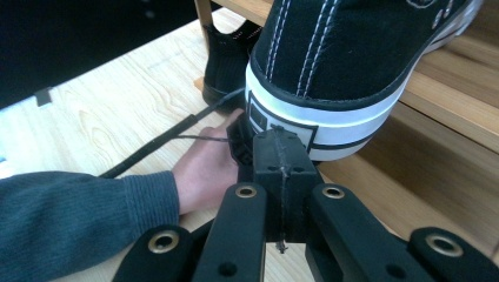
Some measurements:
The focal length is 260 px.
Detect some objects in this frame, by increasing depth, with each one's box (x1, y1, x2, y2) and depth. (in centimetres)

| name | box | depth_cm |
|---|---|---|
| black white sneaker | [246, 0, 483, 161] | 12.2 |
| black shoe | [202, 21, 261, 113] | 32.6 |
| wooden shoe rack | [213, 0, 499, 264] | 32.9 |

